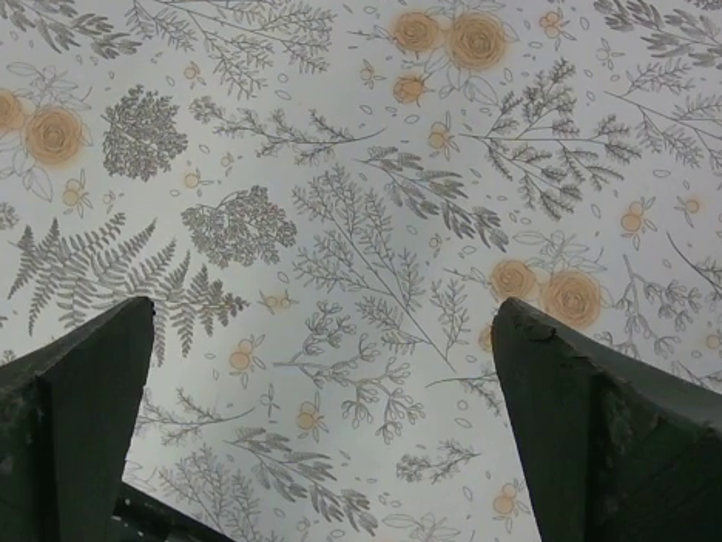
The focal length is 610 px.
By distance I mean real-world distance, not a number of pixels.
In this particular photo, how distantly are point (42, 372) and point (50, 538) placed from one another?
0.026 metres

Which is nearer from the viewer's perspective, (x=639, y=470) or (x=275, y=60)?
(x=639, y=470)

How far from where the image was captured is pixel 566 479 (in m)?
0.110

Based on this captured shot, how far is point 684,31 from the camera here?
0.407 meters

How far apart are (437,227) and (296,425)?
15.8cm

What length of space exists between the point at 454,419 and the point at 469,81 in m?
0.222

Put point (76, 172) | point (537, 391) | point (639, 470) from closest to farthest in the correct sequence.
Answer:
point (639, 470), point (537, 391), point (76, 172)

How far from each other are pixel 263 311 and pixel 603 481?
1.035 ft

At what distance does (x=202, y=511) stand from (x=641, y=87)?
40.2cm

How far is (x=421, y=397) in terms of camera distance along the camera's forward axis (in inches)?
15.74

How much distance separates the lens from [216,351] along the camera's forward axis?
0.393m

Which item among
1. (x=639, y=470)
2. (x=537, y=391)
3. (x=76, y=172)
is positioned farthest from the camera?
(x=76, y=172)

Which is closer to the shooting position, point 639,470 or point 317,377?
point 639,470

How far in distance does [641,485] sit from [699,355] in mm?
373

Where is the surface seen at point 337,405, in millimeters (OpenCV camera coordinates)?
(-16, 87, 397)

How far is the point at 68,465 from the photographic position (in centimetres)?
10.0

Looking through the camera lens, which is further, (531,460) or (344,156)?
(344,156)

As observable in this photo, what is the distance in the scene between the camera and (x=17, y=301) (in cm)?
38.7

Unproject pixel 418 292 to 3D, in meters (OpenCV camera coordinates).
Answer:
(0.037, 0.014, 0.399)

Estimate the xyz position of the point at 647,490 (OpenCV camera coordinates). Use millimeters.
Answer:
(38, 29, 83)

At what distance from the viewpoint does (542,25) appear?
1.321 feet

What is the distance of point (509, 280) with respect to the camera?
0.402 metres

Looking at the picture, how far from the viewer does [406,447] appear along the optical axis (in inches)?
15.72
